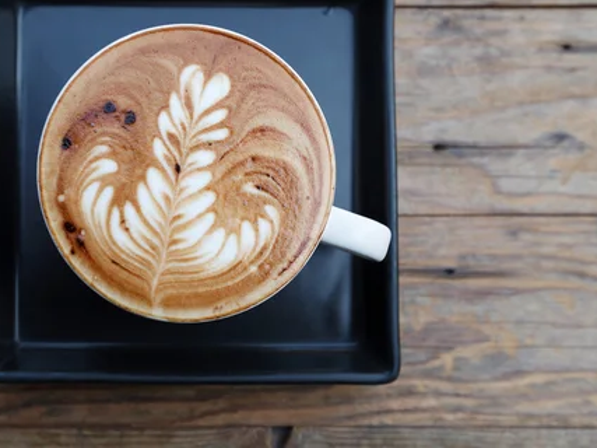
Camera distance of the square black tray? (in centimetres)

37.6

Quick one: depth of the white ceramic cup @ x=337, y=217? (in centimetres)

34.0

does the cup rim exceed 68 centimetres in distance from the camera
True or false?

false

